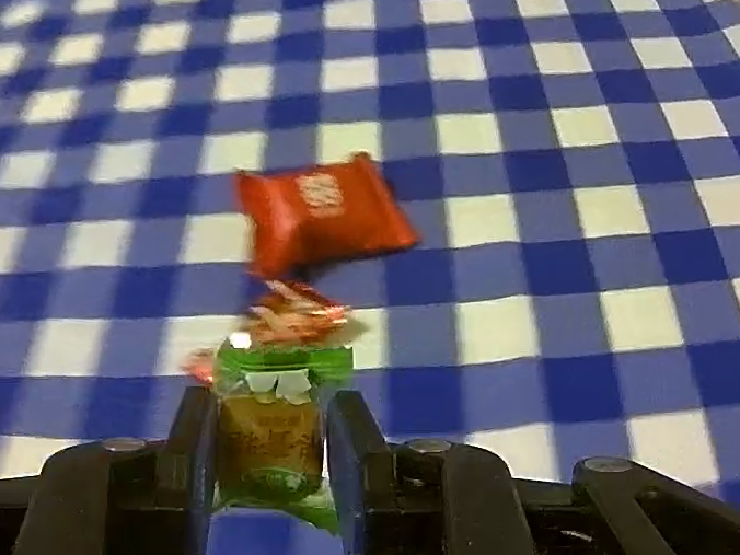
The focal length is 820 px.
Prompt: Of the statements the green packet at pixel (270, 392) is nearer or the red pillow-shaped packet at pixel (337, 209) is nearer, regarding closeness to the lens, which one holds?
Response: the green packet is nearer

Prompt: Subtracting the camera distance of the red pillow-shaped packet at pixel (337, 209) from that of the green packet at pixel (270, 392), is the result negative or positive?
Response: negative

